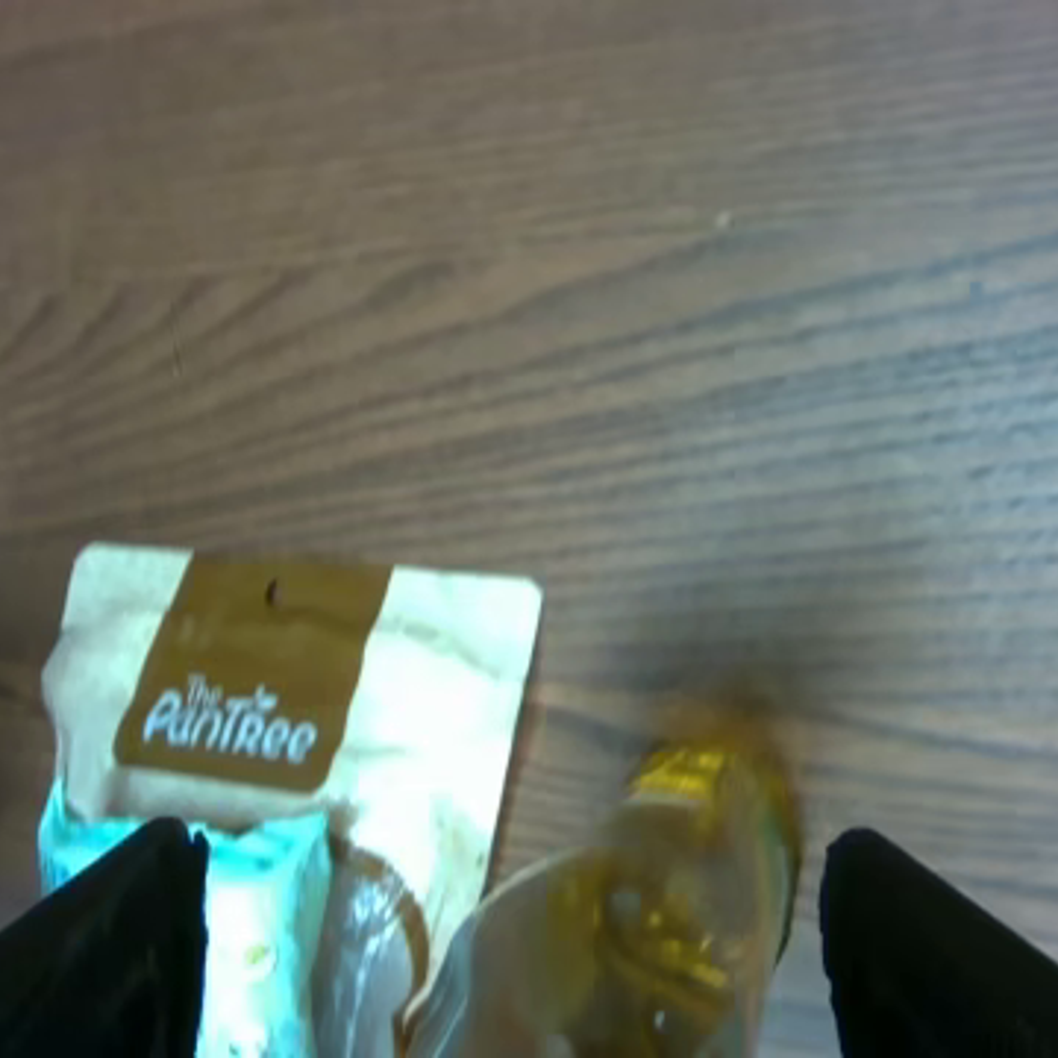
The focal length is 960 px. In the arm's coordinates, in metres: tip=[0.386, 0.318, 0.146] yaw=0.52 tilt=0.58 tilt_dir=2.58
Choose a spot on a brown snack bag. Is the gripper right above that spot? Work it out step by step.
Brown snack bag: at (274, 689)
Spot straight below the gripper: (717, 708)
Error right in the picture ≈ -0.118 m
Error up in the picture ≈ 0.002 m
Picture right, in the arm's axes = (cos(yaw), sin(yaw)) = (cos(0.52), sin(0.52)) = (0.868, 0.497)
Picture up, in the arm's axes = (-sin(yaw), cos(yaw)) = (-0.497, 0.868)
Move = error right × picture right + error up × picture up = -0.118 × (0.868, 0.497) + 0.002 × (-0.497, 0.868) = (-0.103, -0.057) m
Target = tip + move = (0.386, 0.318) + (-0.103, -0.057) = (0.283, 0.261) m
Distance to move = √((-0.103)² + (-0.057)²) = 0.118 m
Lined up (within 0.02 m)? 0.118 ≥ 0.02, so no
